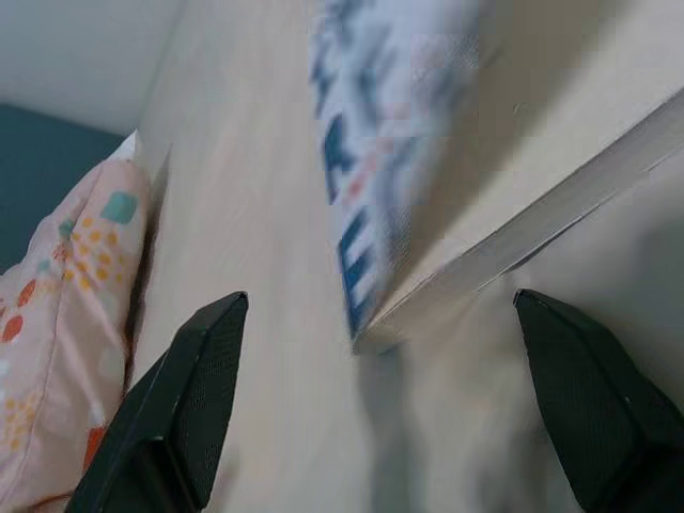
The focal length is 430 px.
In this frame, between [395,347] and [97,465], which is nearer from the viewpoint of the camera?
[97,465]

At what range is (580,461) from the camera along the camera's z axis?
0.081 metres

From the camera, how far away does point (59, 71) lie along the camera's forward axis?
90.2 cm

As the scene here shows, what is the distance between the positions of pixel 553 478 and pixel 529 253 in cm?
4.9

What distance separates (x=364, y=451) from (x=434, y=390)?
3.3 cm

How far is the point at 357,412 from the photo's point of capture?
5.52 inches

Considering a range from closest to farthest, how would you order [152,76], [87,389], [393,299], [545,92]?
1. [545,92]
2. [393,299]
3. [87,389]
4. [152,76]

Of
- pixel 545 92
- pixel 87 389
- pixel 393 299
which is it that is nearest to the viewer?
pixel 545 92

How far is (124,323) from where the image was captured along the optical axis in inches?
17.57

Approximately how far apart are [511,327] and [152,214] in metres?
0.472

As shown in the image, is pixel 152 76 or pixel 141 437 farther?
pixel 152 76

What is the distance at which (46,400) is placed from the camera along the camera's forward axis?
0.382m

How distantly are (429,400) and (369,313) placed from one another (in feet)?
0.099

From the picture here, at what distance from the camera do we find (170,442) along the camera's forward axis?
0.213 ft

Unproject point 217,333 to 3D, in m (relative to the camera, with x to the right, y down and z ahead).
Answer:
(-0.025, 0.017, 0.087)

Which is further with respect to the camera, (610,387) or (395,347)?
(395,347)

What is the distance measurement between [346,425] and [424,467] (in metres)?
0.034

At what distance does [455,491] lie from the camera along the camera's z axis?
0.107m

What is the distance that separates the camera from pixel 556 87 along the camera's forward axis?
0.284ft

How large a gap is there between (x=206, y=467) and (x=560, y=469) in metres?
0.072

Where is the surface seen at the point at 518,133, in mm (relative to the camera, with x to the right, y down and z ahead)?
(37, -25, 90)

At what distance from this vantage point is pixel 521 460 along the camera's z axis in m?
0.097

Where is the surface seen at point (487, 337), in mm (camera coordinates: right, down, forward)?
(37, 22, 111)
